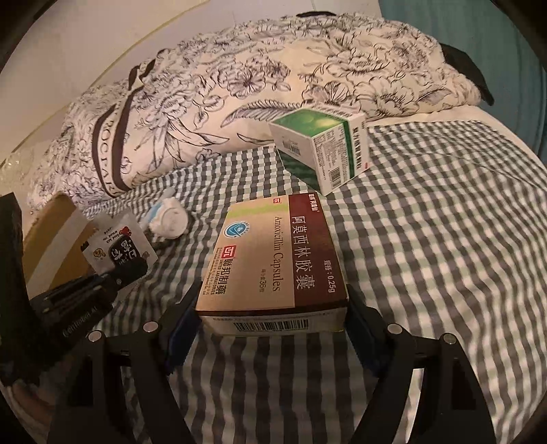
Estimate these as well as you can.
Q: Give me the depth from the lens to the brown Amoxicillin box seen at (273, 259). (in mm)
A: 107 mm
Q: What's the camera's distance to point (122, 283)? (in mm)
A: 138 mm
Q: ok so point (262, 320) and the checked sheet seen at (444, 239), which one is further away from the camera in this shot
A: the checked sheet seen at (444, 239)
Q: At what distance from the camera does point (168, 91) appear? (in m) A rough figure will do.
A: 0.35 m
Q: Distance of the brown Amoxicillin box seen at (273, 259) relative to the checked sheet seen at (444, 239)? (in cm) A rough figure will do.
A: 16 cm
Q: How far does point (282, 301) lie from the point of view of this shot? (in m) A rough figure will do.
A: 0.09 m
